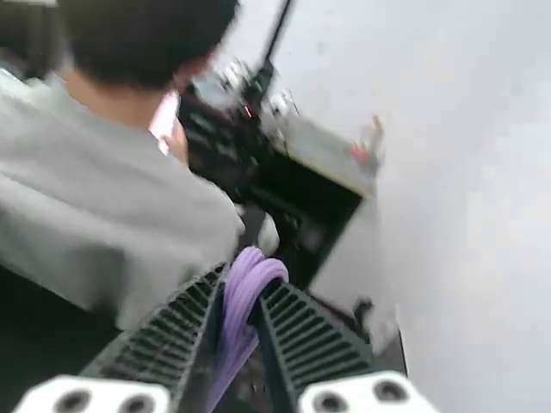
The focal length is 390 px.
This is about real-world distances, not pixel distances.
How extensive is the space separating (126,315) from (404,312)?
121.3cm

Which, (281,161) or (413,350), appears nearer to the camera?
(413,350)

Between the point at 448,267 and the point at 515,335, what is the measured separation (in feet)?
1.50

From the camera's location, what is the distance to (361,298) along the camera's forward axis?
1948 mm

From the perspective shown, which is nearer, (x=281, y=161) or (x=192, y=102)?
(x=192, y=102)

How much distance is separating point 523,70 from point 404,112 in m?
0.62

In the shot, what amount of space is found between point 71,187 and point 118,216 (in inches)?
2.44

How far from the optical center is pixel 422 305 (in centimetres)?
135.7

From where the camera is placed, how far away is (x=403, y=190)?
69.86 inches

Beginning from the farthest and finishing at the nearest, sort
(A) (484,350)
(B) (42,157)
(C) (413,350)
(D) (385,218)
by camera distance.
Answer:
1. (D) (385,218)
2. (C) (413,350)
3. (A) (484,350)
4. (B) (42,157)

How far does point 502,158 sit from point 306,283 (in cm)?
111.8

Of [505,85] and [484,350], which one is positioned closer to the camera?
[484,350]

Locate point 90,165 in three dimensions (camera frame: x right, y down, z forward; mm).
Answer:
(-216, -45, 472)

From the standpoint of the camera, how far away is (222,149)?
1.28 metres

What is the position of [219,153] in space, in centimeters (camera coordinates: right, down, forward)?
(-16.9, -16.3, 129.2)

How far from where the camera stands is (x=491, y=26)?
1.55 meters

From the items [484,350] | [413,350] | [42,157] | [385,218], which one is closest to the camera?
[42,157]

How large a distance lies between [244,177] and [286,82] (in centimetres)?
94.2

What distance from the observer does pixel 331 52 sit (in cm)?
194.1

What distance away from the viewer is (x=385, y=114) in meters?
1.94

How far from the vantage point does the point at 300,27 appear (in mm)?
1958

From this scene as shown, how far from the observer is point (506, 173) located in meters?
1.21

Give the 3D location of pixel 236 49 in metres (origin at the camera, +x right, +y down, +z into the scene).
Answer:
(-0.182, -0.827, 2.110)
